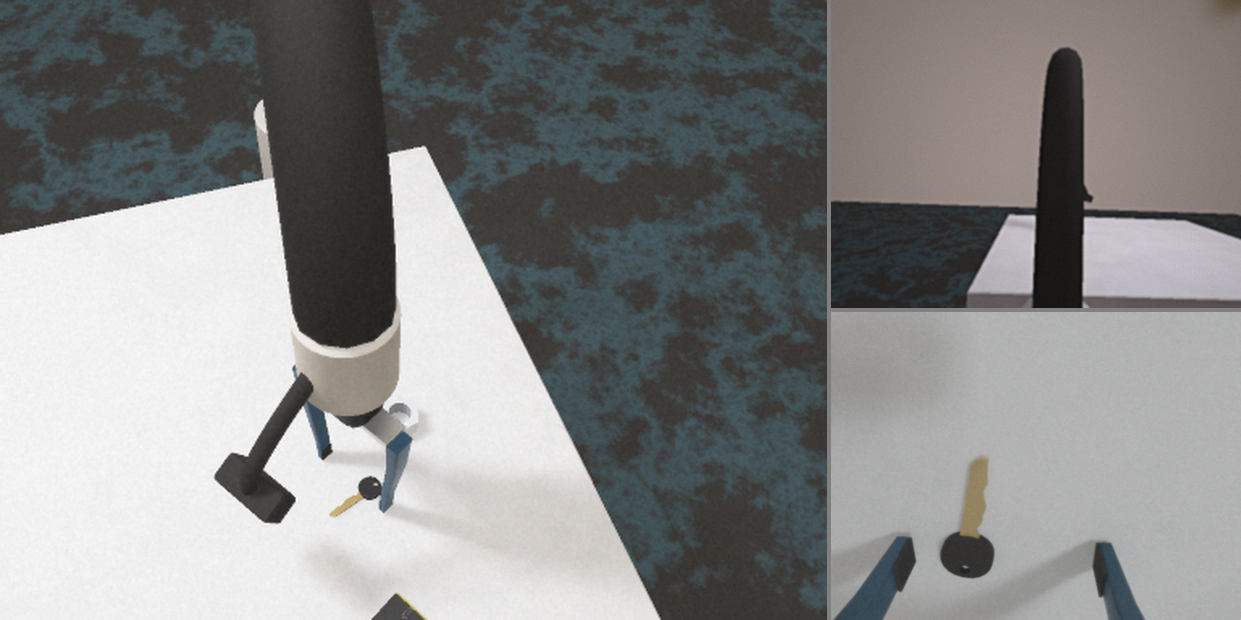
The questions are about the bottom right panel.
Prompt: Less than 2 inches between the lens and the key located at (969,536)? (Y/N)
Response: N

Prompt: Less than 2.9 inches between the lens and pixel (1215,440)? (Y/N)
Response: N

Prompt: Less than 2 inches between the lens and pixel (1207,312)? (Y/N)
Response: N

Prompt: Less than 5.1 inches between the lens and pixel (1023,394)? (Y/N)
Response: Y

